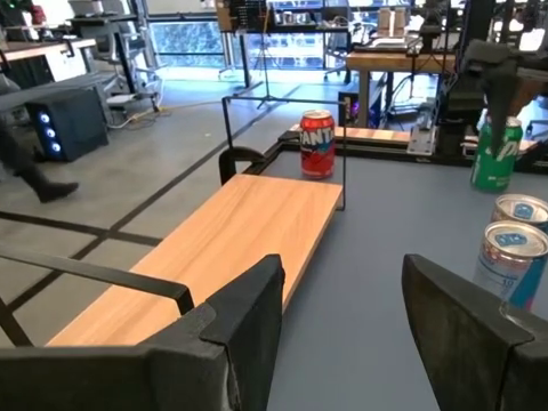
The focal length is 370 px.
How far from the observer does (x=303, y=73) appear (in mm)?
4435

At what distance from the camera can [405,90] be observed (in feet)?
11.297

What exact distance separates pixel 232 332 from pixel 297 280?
0.374 meters

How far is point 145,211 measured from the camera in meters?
2.327

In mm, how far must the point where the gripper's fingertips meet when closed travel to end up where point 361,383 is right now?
291

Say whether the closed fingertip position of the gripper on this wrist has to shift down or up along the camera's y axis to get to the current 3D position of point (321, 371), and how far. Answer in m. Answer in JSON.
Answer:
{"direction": "down", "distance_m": 0.146}

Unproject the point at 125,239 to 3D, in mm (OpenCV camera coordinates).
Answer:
(-805, 184, 2093)

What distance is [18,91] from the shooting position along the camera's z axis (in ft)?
10.322

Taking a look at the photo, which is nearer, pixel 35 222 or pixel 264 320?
pixel 264 320

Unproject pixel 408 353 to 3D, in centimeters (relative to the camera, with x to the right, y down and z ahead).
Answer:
(13.9, 15.3, 36.8)

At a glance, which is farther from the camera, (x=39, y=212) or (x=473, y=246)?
(x=39, y=212)

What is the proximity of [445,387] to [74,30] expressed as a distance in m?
4.479

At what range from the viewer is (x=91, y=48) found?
3788 millimetres

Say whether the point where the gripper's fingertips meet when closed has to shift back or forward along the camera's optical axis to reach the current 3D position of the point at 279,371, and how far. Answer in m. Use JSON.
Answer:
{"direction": "forward", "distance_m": 0.264}

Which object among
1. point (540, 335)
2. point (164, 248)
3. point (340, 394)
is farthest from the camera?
point (164, 248)

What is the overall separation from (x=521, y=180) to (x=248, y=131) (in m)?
3.023

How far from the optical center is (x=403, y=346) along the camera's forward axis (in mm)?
377

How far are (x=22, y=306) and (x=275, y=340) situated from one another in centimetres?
192.3

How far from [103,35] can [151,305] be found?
13.653 feet

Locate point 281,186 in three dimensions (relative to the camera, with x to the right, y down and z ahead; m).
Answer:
(0.014, -0.031, 0.624)

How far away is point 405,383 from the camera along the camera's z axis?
0.341 metres

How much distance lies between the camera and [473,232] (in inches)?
20.92

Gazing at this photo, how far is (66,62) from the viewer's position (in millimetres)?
3550

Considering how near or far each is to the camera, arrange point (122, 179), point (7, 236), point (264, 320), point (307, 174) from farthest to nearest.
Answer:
1. point (122, 179)
2. point (7, 236)
3. point (307, 174)
4. point (264, 320)

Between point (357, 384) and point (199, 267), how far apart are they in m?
0.225

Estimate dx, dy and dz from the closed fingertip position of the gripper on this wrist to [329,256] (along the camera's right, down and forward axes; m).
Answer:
(0.059, 0.052, 0.413)

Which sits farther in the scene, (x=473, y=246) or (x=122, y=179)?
(x=122, y=179)
